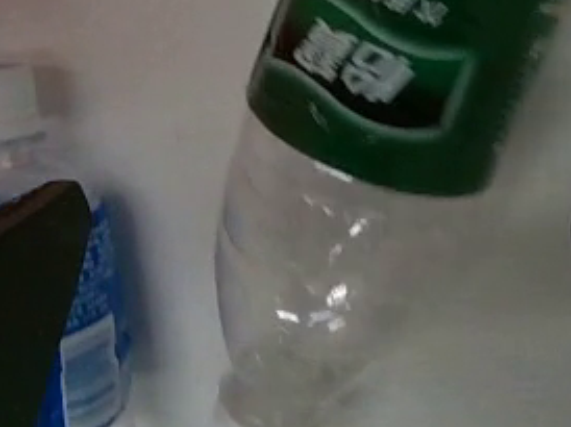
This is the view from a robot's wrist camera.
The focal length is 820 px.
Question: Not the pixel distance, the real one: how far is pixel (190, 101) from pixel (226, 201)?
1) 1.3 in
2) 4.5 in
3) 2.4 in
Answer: 1

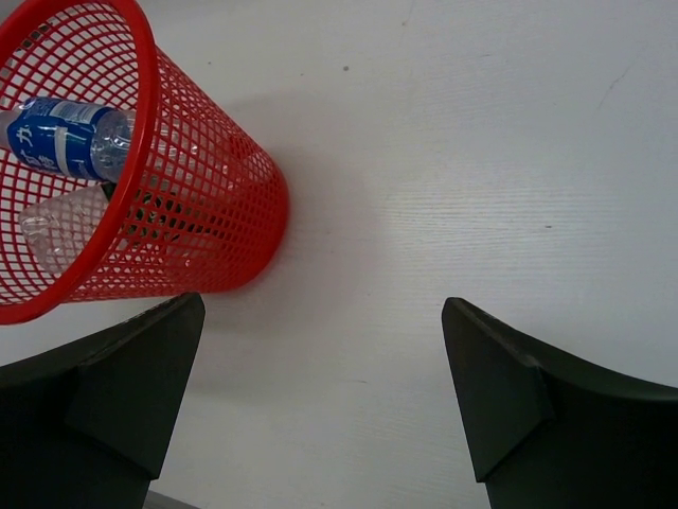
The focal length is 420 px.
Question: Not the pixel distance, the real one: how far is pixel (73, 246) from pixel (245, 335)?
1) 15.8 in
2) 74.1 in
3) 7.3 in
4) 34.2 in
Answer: 3

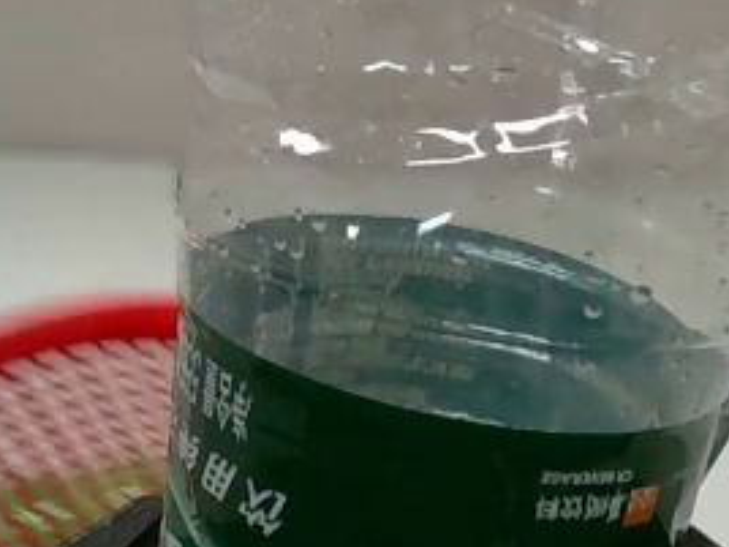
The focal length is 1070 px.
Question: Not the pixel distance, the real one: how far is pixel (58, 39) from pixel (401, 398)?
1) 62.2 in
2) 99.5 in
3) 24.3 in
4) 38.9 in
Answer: 3

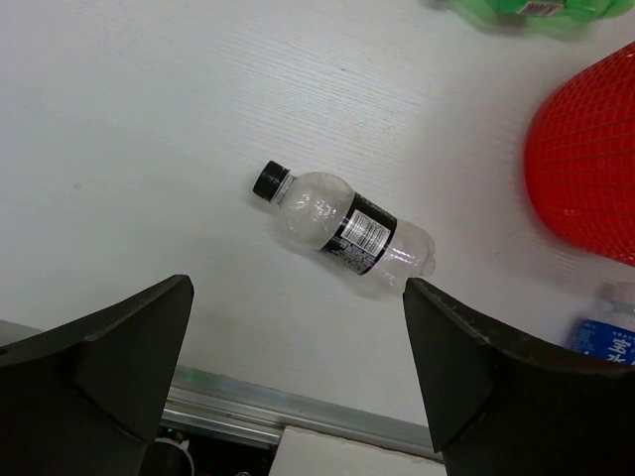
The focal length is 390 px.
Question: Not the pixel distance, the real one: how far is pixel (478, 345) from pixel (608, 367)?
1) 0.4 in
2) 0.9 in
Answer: 2

